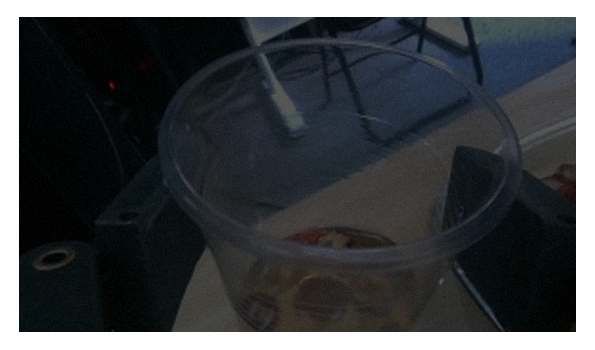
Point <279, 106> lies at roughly 127 millimetres from the camera.
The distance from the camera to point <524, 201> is 80 millimetres.
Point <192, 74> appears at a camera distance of 2013 millimetres.
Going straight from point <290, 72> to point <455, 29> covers 1780 millimetres.
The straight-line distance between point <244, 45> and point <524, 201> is 2067 millimetres.
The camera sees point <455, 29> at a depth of 1686 millimetres.
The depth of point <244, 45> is 2023 millimetres.
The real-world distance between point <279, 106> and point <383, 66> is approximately 33 millimetres.
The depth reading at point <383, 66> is 115 millimetres.
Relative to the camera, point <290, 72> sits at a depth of 119 millimetres.
